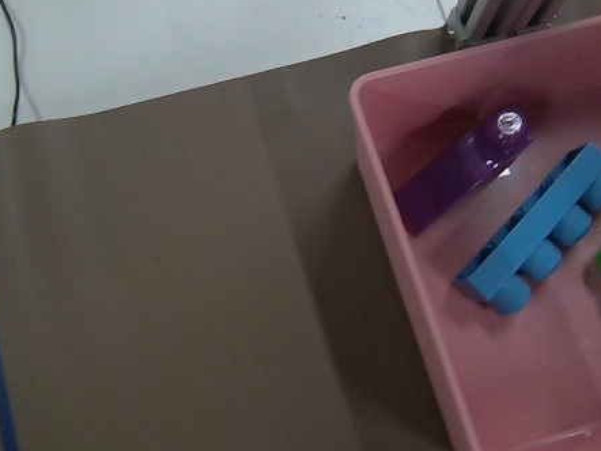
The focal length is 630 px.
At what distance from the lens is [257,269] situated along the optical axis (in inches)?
16.75

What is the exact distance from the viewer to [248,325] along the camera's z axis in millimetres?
418

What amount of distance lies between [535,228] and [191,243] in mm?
225

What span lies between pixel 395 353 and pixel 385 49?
21.5 cm

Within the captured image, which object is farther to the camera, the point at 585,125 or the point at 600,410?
the point at 585,125

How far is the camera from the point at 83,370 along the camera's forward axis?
414mm

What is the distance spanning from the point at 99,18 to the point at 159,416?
372 mm

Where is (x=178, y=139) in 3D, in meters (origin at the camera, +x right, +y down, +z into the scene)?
(-0.085, -0.061, 0.446)

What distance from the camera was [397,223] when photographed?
1.095 feet

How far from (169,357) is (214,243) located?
0.080m

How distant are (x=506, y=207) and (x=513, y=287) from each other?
6.6 cm

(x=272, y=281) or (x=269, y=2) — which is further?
(x=269, y=2)

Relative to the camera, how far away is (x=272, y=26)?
22.87 inches

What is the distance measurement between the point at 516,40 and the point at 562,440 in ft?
0.818

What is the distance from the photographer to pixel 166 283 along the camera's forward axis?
42.5 centimetres

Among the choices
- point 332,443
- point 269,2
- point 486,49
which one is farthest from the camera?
point 269,2

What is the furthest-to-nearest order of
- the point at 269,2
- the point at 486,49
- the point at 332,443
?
the point at 269,2 > the point at 332,443 > the point at 486,49

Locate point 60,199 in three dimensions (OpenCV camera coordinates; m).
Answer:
(-0.165, -0.018, 0.438)

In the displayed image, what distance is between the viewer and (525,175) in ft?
1.438

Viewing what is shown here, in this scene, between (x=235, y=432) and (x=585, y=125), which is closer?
(x=235, y=432)

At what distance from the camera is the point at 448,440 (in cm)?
40.1

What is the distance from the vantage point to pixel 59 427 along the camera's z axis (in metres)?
0.407

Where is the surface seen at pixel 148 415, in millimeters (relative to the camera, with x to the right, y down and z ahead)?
(-97, 121, 408)
